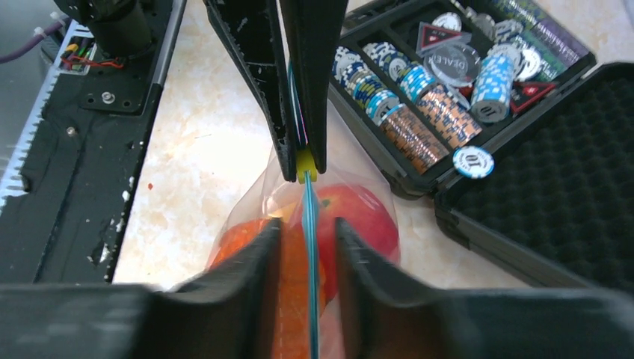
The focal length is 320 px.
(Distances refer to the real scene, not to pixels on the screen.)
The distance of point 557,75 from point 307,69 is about 41 cm.
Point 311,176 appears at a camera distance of 13 cm.
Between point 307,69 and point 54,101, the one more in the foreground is point 307,69.
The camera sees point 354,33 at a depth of 39 cm.
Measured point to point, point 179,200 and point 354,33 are 28 cm apart.
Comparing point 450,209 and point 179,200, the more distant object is point 179,200.
